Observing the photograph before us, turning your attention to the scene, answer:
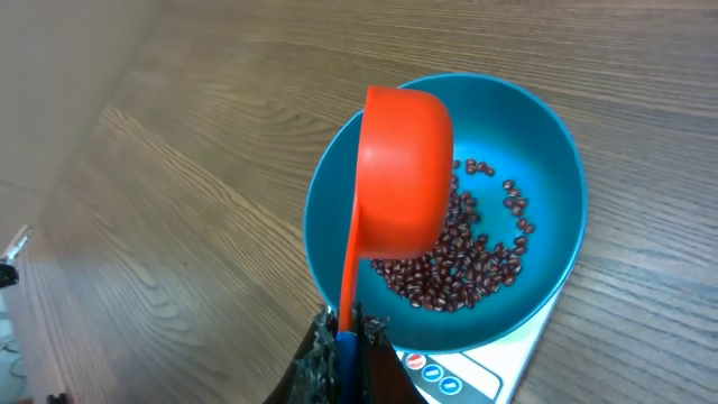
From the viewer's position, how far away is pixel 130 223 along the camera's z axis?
0.56m

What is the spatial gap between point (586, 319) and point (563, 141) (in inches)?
5.08

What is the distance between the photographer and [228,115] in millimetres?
518

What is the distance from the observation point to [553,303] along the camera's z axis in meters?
0.23

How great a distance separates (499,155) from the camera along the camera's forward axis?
253 millimetres

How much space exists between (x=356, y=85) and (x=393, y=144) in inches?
12.50

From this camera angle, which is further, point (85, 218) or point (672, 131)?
point (85, 218)

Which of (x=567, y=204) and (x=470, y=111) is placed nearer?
(x=567, y=204)

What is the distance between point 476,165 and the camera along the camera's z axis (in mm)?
264

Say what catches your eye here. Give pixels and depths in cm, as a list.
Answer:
- orange scoop (405,168): 11.2 cm
- blue bowl (557,157): 19.9 cm

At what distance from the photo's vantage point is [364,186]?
113 millimetres

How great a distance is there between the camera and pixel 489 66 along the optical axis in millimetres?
333

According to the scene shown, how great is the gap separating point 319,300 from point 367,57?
27.1 centimetres

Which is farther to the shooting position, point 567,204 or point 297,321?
point 297,321

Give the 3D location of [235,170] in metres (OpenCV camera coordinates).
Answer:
(-0.157, -0.039, 0.470)

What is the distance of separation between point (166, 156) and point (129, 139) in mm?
144

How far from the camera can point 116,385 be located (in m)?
0.46

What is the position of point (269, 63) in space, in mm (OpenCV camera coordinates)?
(-121, -192, 508)
